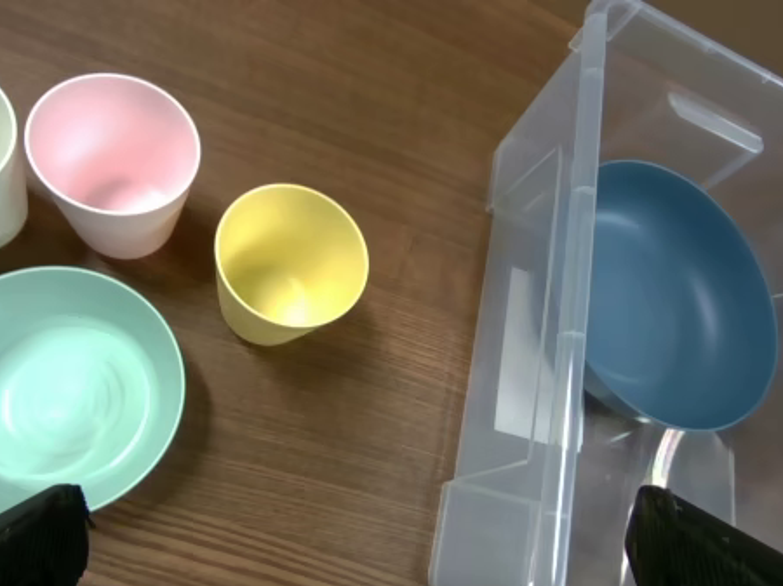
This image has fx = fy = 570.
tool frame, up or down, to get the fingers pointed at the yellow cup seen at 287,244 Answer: down
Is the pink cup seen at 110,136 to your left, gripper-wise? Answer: yes
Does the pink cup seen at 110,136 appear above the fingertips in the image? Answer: yes
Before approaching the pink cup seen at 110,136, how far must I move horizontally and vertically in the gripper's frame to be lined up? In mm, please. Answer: 136 mm left, 24 mm up
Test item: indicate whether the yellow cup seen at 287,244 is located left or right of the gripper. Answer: left
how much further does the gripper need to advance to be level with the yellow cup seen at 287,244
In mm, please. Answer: 247 mm
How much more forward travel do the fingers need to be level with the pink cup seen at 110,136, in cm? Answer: 24.6 cm
